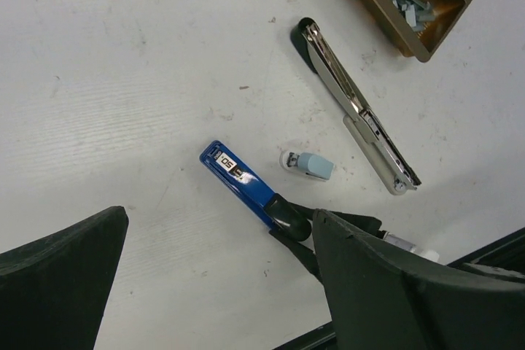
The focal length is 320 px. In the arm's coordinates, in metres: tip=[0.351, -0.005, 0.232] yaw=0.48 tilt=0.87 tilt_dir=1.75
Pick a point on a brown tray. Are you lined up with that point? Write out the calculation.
Brown tray: pixel (416, 44)
Where the gripper would land, going straight down: (162, 181)
Gap right in the picture ≈ 0.318 m
Gap up in the picture ≈ 0.175 m
Picture right, in the arm's axes = (cos(yaw), sin(yaw)) = (cos(0.48), sin(0.48)) = (0.887, 0.462)
Picture up, in the arm's axes = (-sin(yaw), cos(yaw)) = (-0.462, 0.887)
Move = gap right · picture right + gap up · picture up = 0.318 · (0.887, 0.462) + 0.175 · (-0.462, 0.887) = (0.201, 0.302) m
Target = tip + move = (0.351, -0.005) + (0.201, 0.302) = (0.552, 0.297) m
Length of the move = √(0.201² + 0.302²) = 0.363 m
Lined up (within 0.02 m)? 0.363 ≥ 0.02, so no
